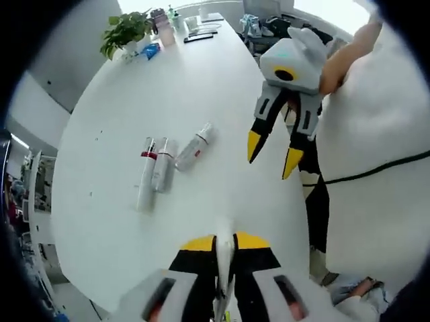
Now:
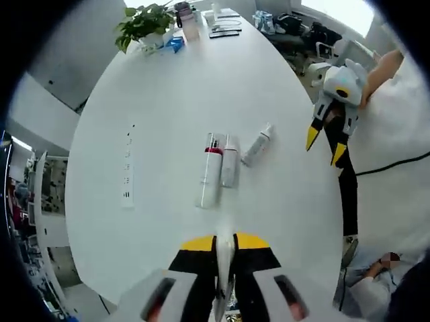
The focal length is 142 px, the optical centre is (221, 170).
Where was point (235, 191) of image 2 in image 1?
[167, 196]
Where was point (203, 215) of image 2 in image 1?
[140, 216]
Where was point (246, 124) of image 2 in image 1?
[188, 126]
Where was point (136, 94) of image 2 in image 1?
[110, 101]
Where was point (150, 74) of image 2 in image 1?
[125, 81]
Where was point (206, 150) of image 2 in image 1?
[142, 154]
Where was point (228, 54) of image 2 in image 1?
[194, 57]
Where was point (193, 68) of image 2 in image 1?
[158, 74]
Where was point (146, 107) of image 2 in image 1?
[114, 114]
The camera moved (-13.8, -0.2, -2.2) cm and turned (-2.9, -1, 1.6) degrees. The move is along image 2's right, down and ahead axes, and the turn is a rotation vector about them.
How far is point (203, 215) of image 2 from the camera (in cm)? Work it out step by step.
Match in image 1: (140, 216)
Lens distortion: too large to triangulate
Estimated depth ≈ 30.6 cm
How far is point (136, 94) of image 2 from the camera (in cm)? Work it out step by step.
Match in image 1: (110, 101)
Lens distortion: too large to triangulate
Estimated depth ≈ 43.1 cm
